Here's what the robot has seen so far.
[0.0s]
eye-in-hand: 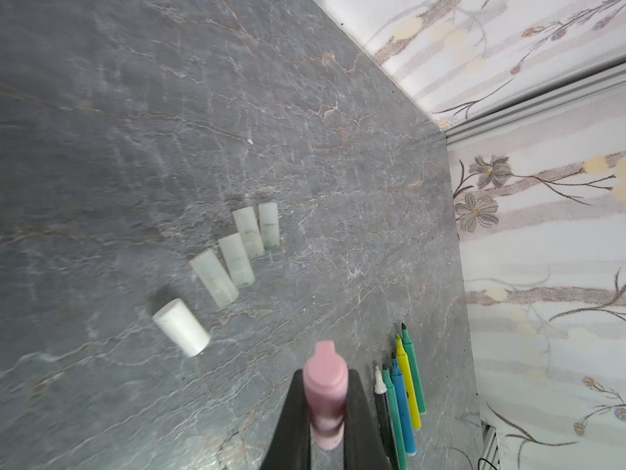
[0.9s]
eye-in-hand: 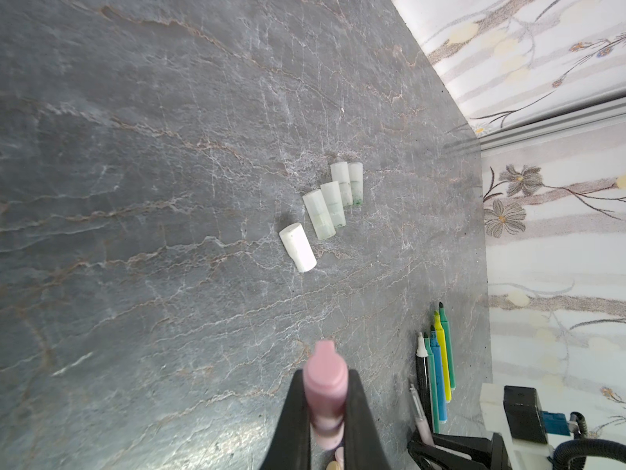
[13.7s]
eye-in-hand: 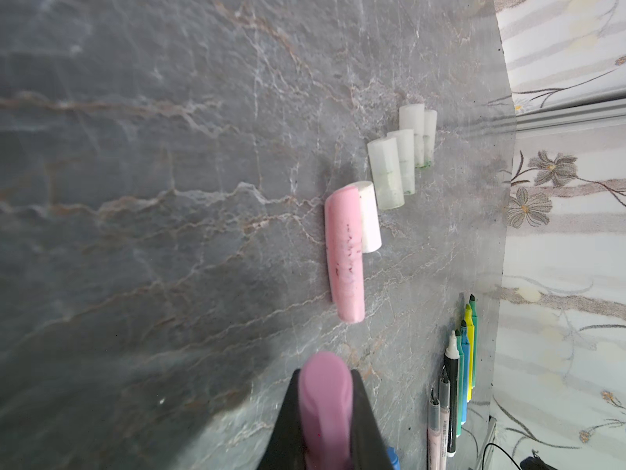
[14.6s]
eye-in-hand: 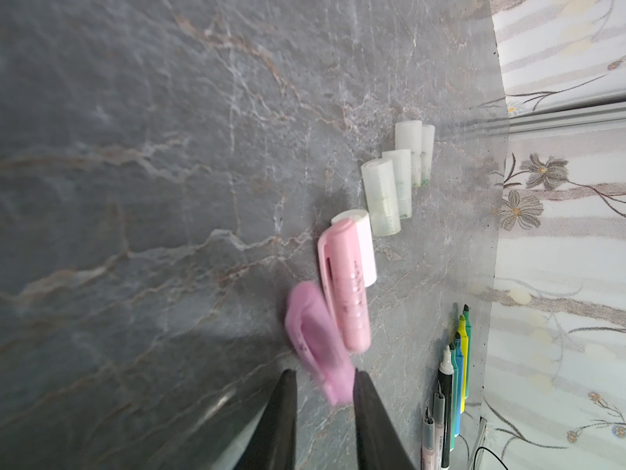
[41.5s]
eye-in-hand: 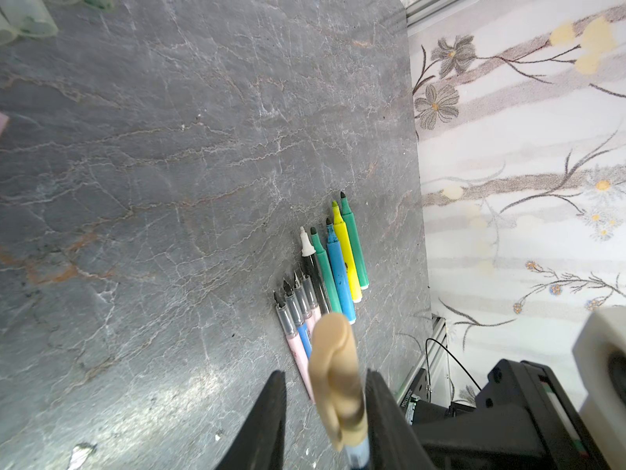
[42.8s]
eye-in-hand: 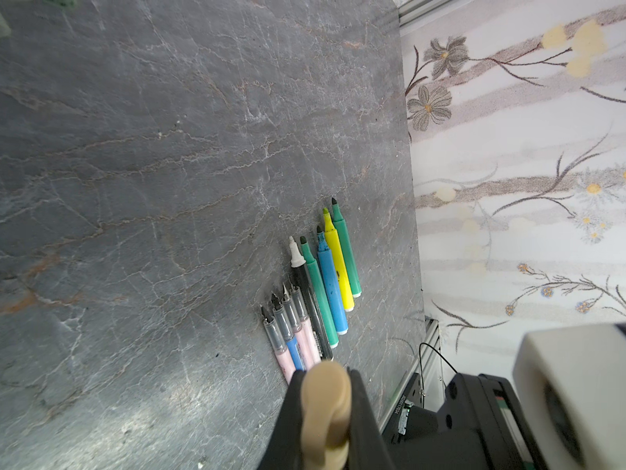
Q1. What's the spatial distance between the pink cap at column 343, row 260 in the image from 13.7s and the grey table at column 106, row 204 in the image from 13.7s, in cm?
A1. It's about 8.1 cm.

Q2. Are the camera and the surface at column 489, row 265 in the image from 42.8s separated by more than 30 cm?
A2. Yes.

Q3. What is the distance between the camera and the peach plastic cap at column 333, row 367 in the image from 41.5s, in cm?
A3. Close to 7.1 cm.

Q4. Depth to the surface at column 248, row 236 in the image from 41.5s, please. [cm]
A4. 21.8 cm from the camera.

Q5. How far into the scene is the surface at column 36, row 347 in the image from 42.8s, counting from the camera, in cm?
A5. It's 12.6 cm away.

